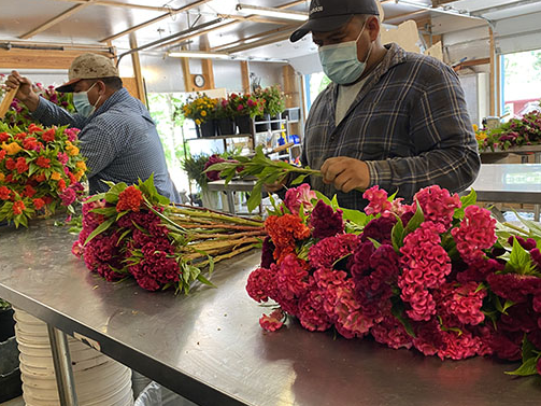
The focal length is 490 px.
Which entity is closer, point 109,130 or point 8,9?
point 109,130

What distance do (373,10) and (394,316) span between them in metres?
1.18

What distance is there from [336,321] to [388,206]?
230 millimetres

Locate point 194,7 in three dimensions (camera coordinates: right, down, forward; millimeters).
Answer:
(-1230, -3158, 7944)

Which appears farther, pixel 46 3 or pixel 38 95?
pixel 46 3

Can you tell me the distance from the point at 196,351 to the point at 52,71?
10.1m

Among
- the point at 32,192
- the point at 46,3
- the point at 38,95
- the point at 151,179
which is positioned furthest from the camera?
the point at 46,3

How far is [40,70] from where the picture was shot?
9.51 meters

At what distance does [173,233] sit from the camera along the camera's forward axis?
1231 millimetres

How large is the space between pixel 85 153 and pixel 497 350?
2.13 m

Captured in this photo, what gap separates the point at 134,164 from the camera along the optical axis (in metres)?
2.51

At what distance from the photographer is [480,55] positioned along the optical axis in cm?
1047

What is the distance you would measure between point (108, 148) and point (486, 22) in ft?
32.9

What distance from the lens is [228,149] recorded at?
7886 mm

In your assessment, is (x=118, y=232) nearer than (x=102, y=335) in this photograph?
No

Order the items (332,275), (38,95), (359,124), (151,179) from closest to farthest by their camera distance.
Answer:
(332,275) → (151,179) → (359,124) → (38,95)

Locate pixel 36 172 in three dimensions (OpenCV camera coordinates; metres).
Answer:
(-1.06, -0.14, 2.22)

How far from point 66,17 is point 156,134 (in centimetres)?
661

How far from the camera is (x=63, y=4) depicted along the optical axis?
7.46m

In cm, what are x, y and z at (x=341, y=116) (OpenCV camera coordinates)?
(26, -31, 177)

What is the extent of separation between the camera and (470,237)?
2.39ft

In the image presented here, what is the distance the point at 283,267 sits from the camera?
909 mm

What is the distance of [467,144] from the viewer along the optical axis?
1.54 m
